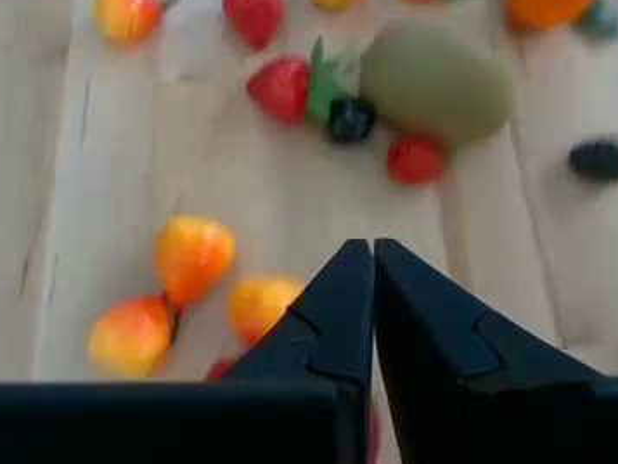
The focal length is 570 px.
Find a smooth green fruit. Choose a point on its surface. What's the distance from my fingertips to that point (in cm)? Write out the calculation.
Where the fingertips would meet: pixel (384, 271), depth: about 10.9 cm
Smooth green fruit: pixel (438, 87), depth: about 24.6 cm
Forward = object depth - fingertip depth = 24.6 - 10.9 = 13.7 cm
Right of the fingertips: about 3.7 cm
Down from the fingertips: about -5.7 cm
Distance = sqrt(forward^2 + right^2 + down^2) = sqrt(13.7^2 + 3.7^2 + (-5.7)^2) = 15.3 cm
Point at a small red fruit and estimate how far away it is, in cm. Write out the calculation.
Location: (276, 83)
Edge pixels: (273, 118), (281, 57)
Apparent span = sqrt((281 - 273)^2 + (118 - 57)^2) = 62 px
Actual span: about 2.9 cm
Distance from the camera = focal length * actual span / apparent span = 570 * 2.9 / 62 = 26.7 cm
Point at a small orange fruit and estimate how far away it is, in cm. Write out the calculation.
Location: (196, 243)
Edge pixels: (163, 284), (218, 222)
Apparent span = sqrt((218 - 163)^2 + (284 - 222)^2) = 83 px
Actual span: about 3.2 cm
Distance from the camera = focal length * actual span / apparent span = 570 * 3.2 / 83 = 22.0 cm
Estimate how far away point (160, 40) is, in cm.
29.0
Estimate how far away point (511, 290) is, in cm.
25.1
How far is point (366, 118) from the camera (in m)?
0.26
